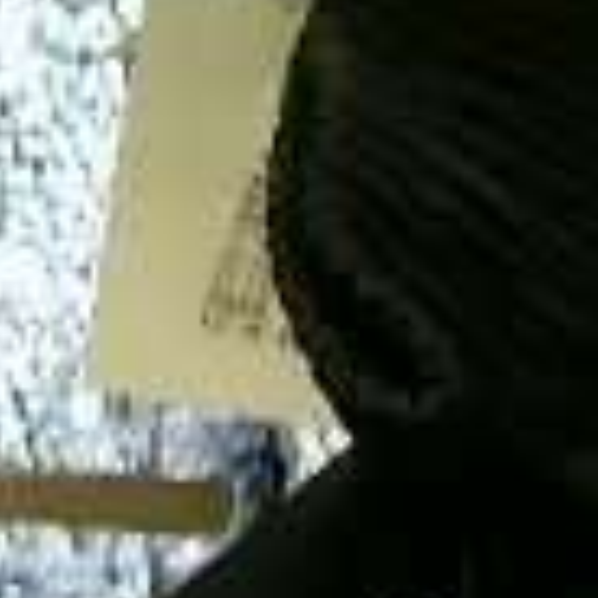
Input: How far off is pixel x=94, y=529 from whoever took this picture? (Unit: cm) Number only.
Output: 29.3
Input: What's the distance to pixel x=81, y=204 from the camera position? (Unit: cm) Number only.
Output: 28.3
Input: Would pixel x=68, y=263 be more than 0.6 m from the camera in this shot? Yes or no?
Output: No
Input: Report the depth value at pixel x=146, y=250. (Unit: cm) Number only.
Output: 27.8
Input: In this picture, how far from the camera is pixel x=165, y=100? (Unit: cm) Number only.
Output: 27.3
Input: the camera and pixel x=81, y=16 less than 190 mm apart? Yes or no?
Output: No
